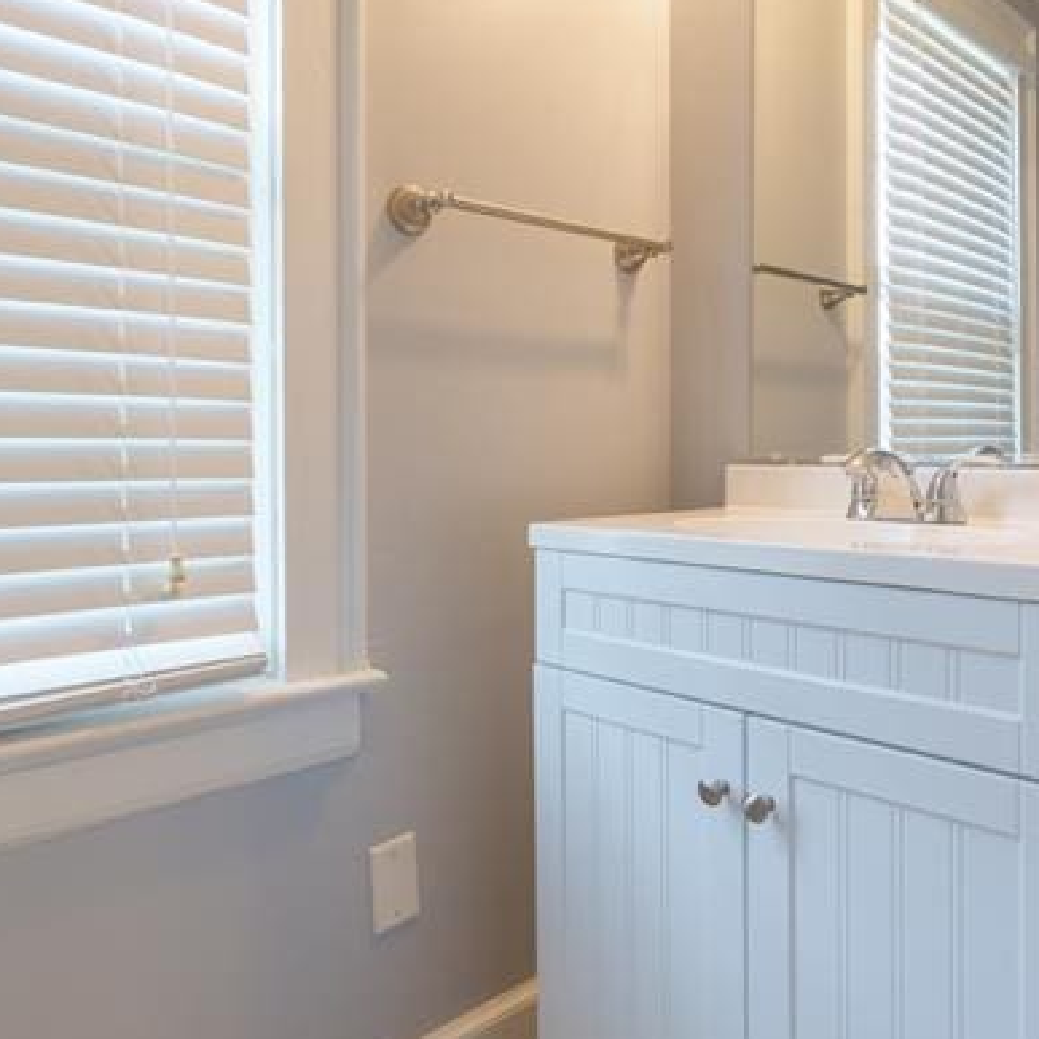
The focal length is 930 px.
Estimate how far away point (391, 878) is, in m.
1.19
